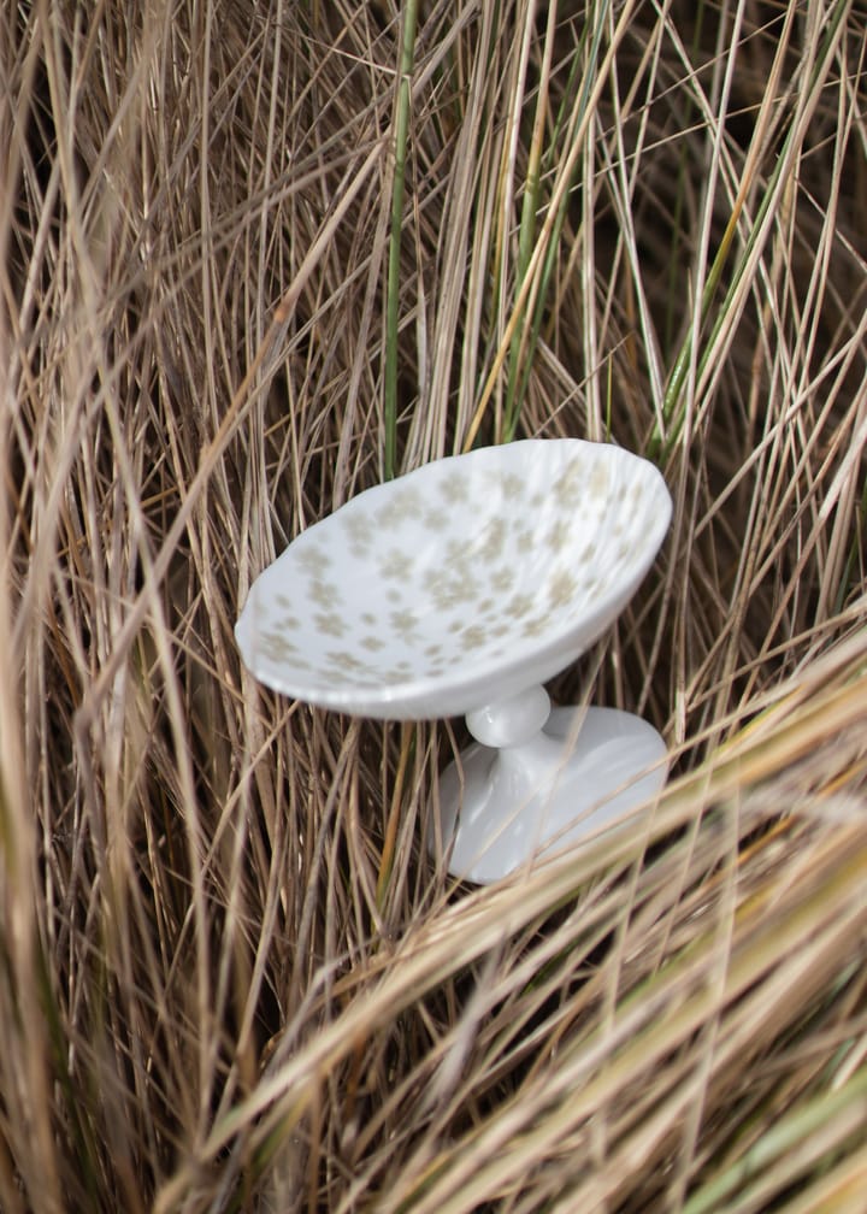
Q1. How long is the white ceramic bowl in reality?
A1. Roughly 4.7 in at its longest.

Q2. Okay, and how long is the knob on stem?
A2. It comes to about 0.9 in.

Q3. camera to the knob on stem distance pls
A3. Estimated at 18.7 in.

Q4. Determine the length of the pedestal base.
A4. I'd guess 2.8 in.

